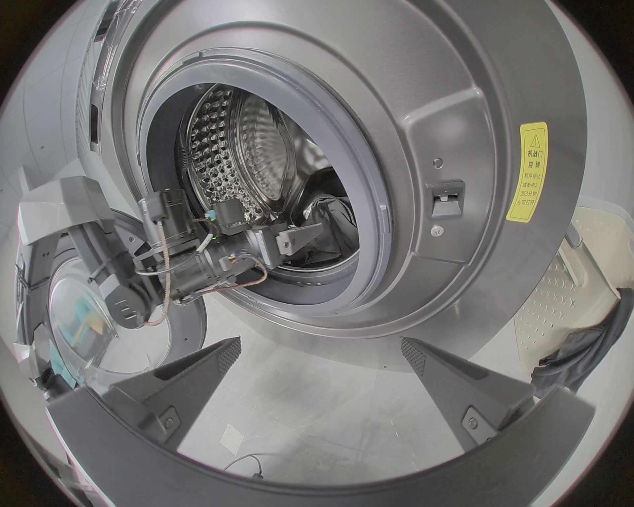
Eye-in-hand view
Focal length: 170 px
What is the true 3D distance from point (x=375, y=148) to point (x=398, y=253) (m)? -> 0.075
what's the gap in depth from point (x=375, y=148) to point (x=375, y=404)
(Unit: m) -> 0.254
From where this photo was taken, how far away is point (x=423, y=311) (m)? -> 0.154
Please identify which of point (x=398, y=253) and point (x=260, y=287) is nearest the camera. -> point (x=398, y=253)
